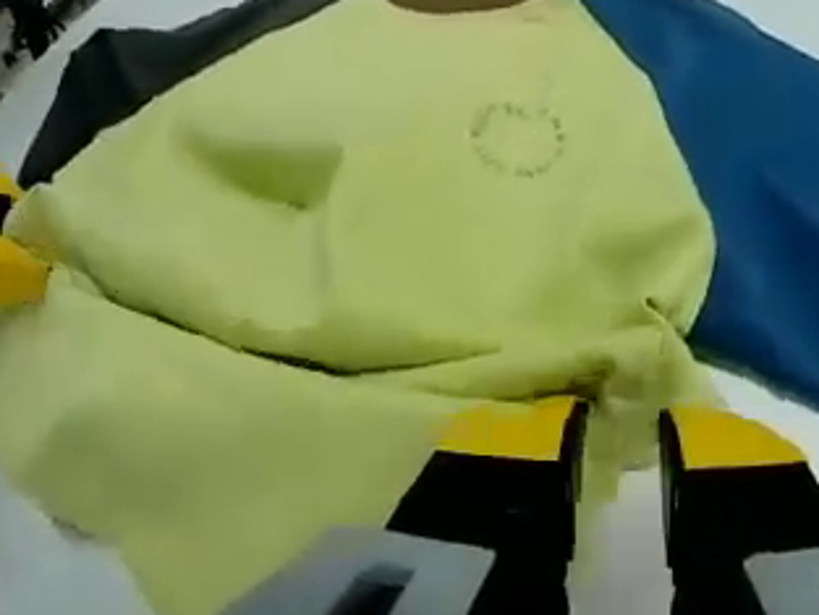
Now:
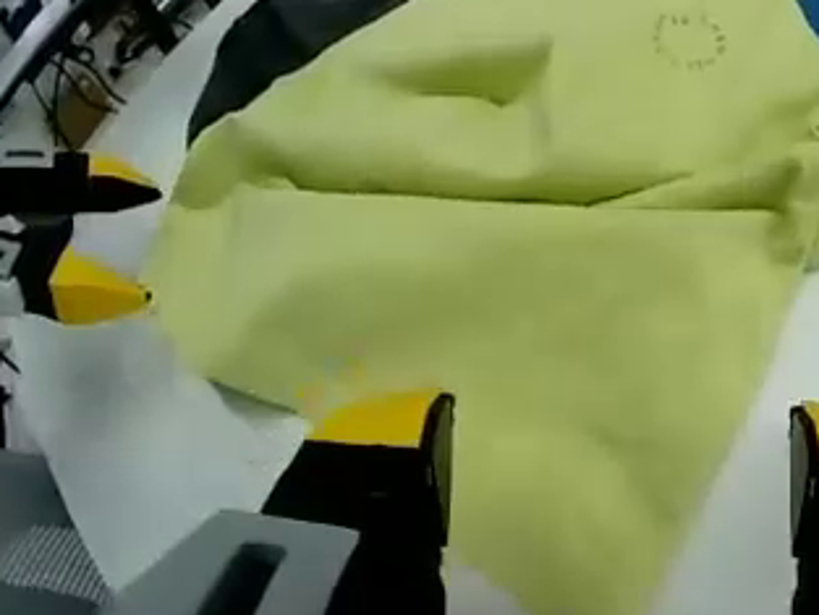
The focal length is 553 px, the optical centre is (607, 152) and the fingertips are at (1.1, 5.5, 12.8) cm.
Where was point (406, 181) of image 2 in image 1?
[186, 308]
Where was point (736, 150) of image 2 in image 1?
[551, 309]
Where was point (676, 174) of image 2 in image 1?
[472, 348]
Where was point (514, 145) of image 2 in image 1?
[295, 276]
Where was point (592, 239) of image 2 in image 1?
[375, 423]
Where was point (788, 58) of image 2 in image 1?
[635, 175]
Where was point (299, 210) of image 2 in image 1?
[91, 323]
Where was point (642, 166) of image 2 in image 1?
[437, 322]
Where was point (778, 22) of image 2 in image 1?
[631, 121]
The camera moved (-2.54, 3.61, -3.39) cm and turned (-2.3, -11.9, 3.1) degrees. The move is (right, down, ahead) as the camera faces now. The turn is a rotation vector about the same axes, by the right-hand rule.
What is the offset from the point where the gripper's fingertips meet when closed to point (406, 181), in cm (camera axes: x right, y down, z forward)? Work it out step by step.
In image 1: (186, 308)
Lens distortion: too large to triangulate
Depth by eye ≈ 18.2 cm
Right of the camera ≈ -6.9 cm
Down from the camera ≈ 1.0 cm
Offset = (right, down, depth) − fingertips = (-6.9, 1.0, 18.2) − (1.1, 5.5, 12.8) = (-8.0, -4.5, 5.4) cm
Is that point where the fingertips would close? no
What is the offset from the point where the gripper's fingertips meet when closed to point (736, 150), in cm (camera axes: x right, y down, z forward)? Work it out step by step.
In image 1: (551, 309)
Lens distortion: small
Corrected for the turn = (551, 309) rotated by (2.3, 11.9, -3.1) degrees = (674, 285)
Shift in y = 285 − 150 = 135 px
Pixels from centre = 285 − 152 = 133 px
Depth = (focal length × move down − pixels from centre × move ahead) ÷ shift = (553 × 3.61 − 133 × (-3.39)) ÷ 135 = (1996.33 − (-450.87)) ÷ 135 = 2447.2 ÷ 135 = 18.1 cm
Right of the camera = (x − centre x) × depth ÷ focal length = (736 − 607) × 18.1 ÷ 553 = 4.2 cm
Down from the camera = (y − centre y) × depth ÷ focal length = (150 − 152) × 18.1 ÷ 553 = -0.1 cm
Offset = (right, down, depth) − fingertips = (4.2, -0.1, 18.1) − (1.1, 5.5, 12.8) = (3.1, -5.6, 5.3) cm
Is that point where the fingertips would close? no
